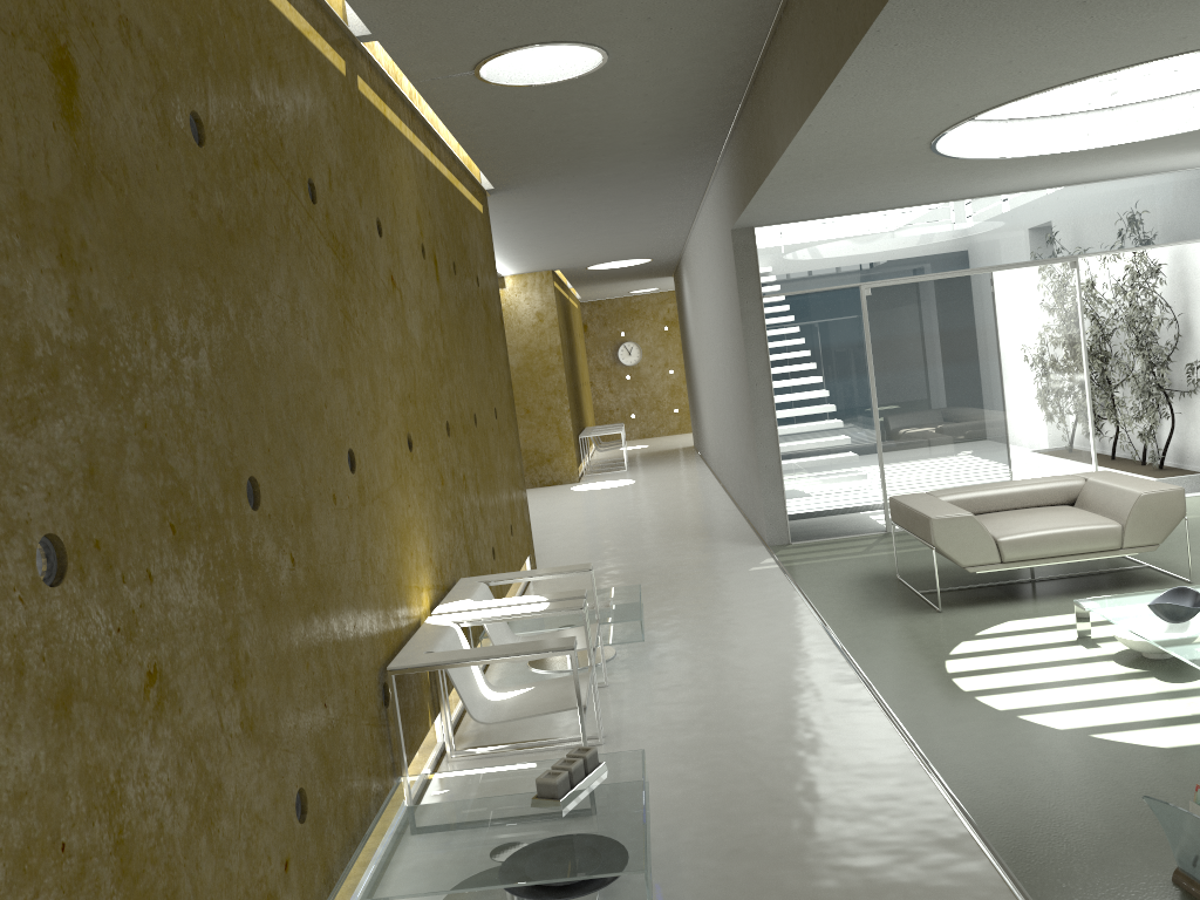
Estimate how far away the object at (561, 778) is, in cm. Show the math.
Edge pixels: (532, 807), (599, 758)
Actual size ≈ 27.8 cm
Size in pixels = √((599 - 532)² + (807 - 758)²) = 83 px
Focal length ≈ 1040 px
Depth = focal length × actual size / size in pixels = 1040 × 27.8 / 83 = 348.3 cm
